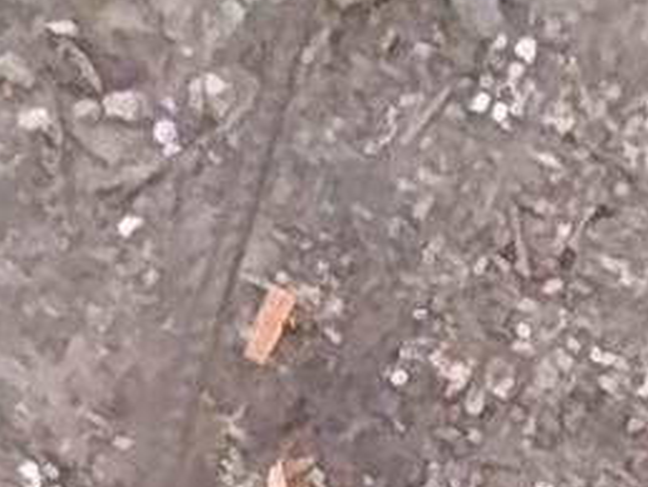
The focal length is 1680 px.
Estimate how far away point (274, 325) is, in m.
0.615
